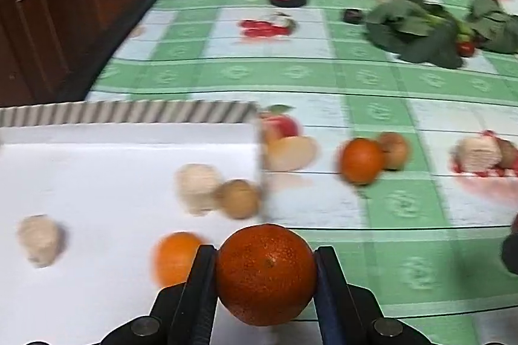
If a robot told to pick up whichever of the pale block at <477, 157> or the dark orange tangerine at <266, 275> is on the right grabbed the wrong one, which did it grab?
The dark orange tangerine.

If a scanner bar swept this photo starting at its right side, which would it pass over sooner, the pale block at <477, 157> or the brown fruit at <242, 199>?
The pale block.

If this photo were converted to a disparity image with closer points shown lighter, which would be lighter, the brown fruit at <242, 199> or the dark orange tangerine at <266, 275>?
The dark orange tangerine.

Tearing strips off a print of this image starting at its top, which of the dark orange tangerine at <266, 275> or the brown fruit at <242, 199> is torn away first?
The brown fruit.

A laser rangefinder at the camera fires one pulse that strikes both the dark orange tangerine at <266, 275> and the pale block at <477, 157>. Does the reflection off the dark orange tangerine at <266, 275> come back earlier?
Yes.

